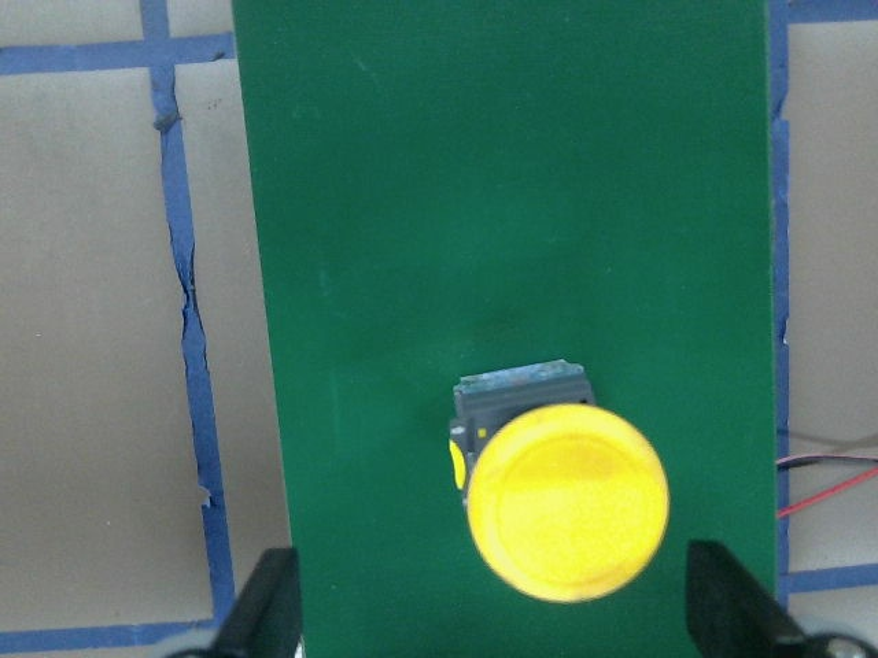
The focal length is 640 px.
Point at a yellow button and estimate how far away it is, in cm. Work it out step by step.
Position in the image: (568, 485)
Edges: (468, 503), (668, 503)
Span in pixels = 668 − 468 = 200 px
True span ≈ 4.3 cm
Depth = focal length × true span ÷ span in pixels = 640 × 4.3 ÷ 200 = 13.8 cm
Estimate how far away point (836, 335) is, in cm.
26.3
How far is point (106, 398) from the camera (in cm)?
26.2
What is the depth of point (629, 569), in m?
0.14
